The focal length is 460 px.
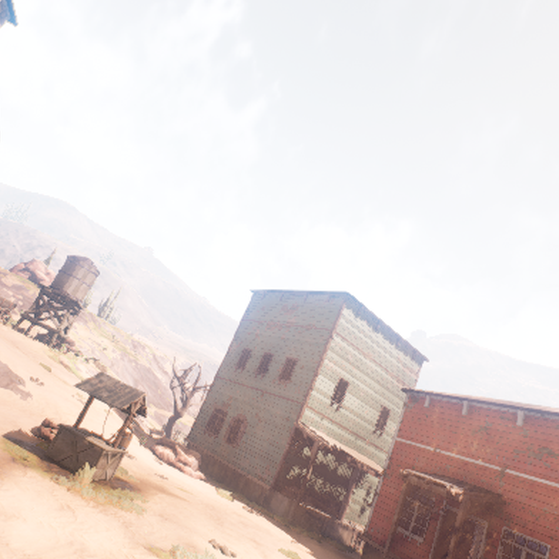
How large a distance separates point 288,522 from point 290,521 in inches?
3.6

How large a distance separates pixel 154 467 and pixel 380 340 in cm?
1387

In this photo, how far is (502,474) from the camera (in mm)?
15832

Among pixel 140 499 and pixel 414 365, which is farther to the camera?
pixel 414 365

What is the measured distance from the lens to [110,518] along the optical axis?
877cm

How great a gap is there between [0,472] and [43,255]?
76332 mm

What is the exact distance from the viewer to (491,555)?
14.9 m

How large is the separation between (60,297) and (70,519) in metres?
26.0

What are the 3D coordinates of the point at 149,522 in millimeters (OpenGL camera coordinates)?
(-2787, -5114, -9600)

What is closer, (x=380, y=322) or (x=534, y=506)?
(x=534, y=506)

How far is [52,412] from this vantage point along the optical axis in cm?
1689

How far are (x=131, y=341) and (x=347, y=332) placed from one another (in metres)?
36.9

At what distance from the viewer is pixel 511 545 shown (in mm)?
14734

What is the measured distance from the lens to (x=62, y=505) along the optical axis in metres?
8.26

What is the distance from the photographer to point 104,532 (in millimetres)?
7809

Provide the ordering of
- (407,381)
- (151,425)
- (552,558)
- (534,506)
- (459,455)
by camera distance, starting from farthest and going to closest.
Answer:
(151,425)
(407,381)
(459,455)
(534,506)
(552,558)

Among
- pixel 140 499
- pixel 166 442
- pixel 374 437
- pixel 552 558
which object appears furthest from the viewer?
pixel 374 437

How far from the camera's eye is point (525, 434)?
627 inches

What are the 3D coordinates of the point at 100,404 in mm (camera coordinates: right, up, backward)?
(-10006, -6897, -24873)

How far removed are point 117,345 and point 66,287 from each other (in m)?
18.3

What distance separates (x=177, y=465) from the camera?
20.9 meters

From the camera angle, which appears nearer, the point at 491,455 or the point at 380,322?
the point at 491,455

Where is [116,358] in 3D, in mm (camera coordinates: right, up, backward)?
(-16331, -7807, -44438)
